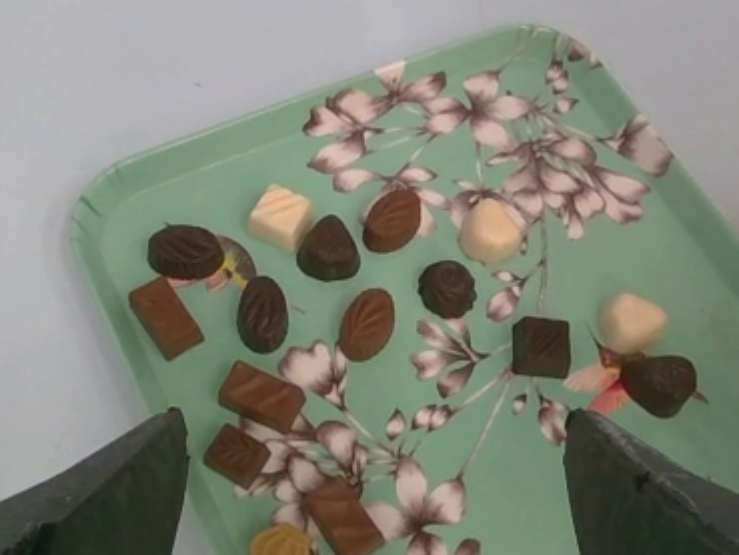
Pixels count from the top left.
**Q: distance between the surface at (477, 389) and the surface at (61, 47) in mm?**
296

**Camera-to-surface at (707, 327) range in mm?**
397

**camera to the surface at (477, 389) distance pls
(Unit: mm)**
368

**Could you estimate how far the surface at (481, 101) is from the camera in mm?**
453

